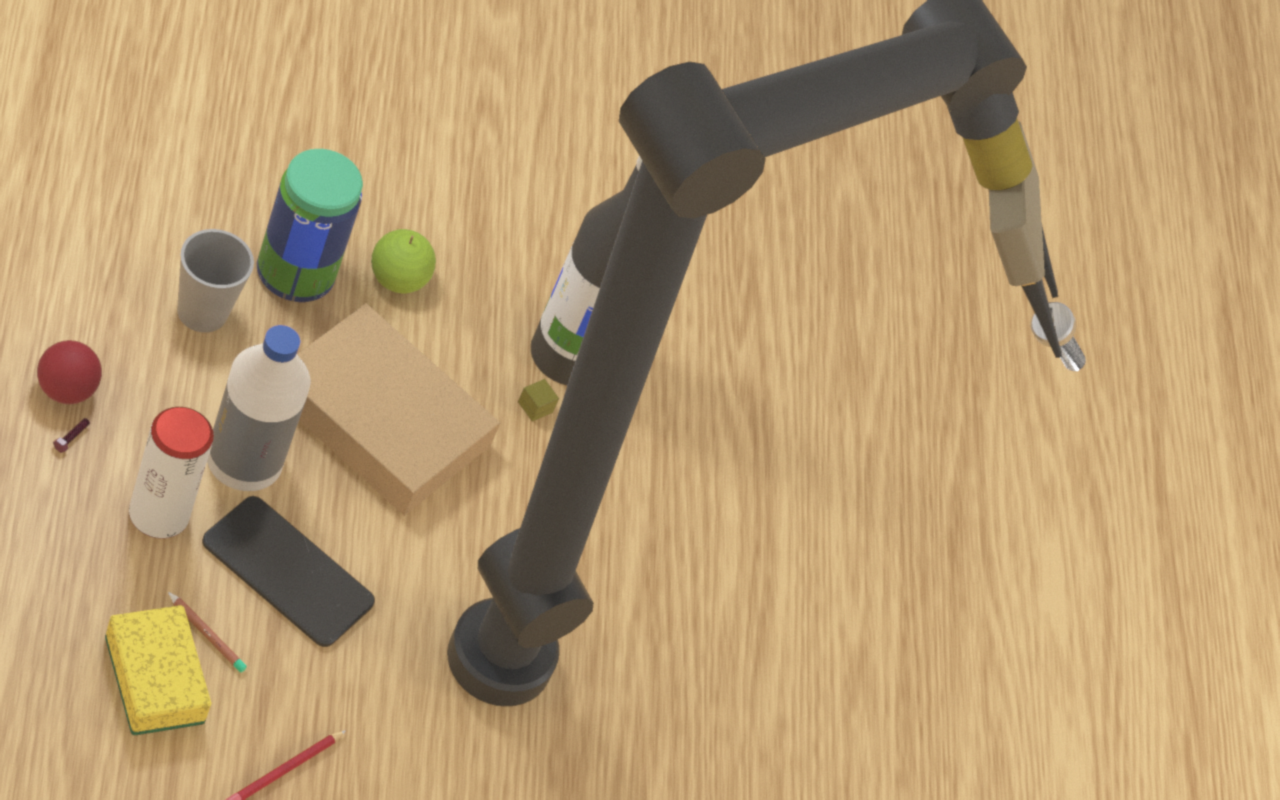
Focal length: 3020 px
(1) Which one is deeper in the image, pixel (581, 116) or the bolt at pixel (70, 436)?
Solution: pixel (581, 116)
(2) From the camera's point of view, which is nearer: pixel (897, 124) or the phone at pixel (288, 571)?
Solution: the phone at pixel (288, 571)
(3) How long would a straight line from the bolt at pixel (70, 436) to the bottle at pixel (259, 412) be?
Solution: around 0.19 meters
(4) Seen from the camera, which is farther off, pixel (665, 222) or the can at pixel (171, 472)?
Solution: the can at pixel (171, 472)
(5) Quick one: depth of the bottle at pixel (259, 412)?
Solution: around 2.58 meters
